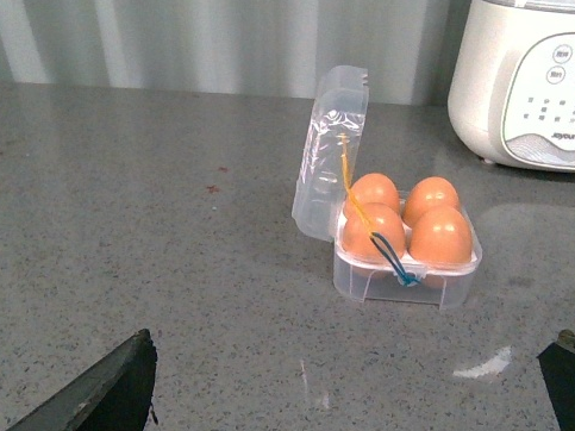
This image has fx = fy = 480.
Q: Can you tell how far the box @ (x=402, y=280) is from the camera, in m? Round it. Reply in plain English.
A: In this image, the depth of the box @ (x=402, y=280) is roughly 0.30 meters.
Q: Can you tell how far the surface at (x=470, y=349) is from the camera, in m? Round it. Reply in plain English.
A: In this image, the depth of the surface at (x=470, y=349) is roughly 0.28 meters.
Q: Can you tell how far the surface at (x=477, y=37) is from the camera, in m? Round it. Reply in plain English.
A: In this image, the depth of the surface at (x=477, y=37) is roughly 0.51 meters.
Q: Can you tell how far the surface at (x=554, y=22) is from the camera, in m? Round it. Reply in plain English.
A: In this image, the depth of the surface at (x=554, y=22) is roughly 0.44 meters.
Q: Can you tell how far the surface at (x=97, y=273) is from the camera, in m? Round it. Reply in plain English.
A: In this image, the depth of the surface at (x=97, y=273) is roughly 0.34 meters.
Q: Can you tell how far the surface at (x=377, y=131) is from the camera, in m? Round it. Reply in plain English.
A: In this image, the depth of the surface at (x=377, y=131) is roughly 0.65 meters.
